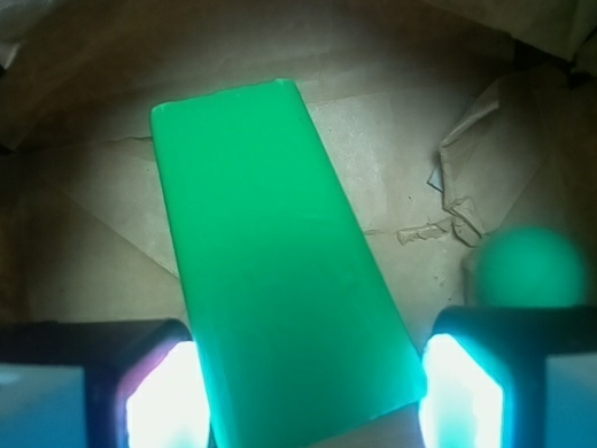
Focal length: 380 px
Question: Depth of the spot at pixel [421, 250] from the viewer in centimetres? No need to be exact. Return JSON.
Answer: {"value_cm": 18}

Question: Say which is nearer to the lens: the spot at pixel [232, 2] or the spot at pixel [75, 236]. Return JSON.
Answer: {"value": "spot at pixel [232, 2]"}

Question: What's the camera depth reading for the spot at pixel [472, 121] in centimetres? No need to be exact. Return JSON.
Answer: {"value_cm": 16}

Question: Find the real distance, not the image one, between the spot at pixel [55, 195] and the spot at pixel [232, 2]. Give it in centimetres. No need to be exact. Return JSON.
Answer: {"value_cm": 12}

Question: Tell me how far into the scene the spot at pixel [55, 195] sits, measured from the camera. Give it in centimetres. No need to be exact. Return JSON.
Answer: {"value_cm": 18}

Question: Compute the depth of the spot at pixel [590, 180] in camera coordinates. Give it in centimetres. No need to be exact. Return JSON.
Answer: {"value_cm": 17}

Question: Would the spot at pixel [434, 22] be more than 29 cm from the camera in this shot? Return JSON.
Answer: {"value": false}

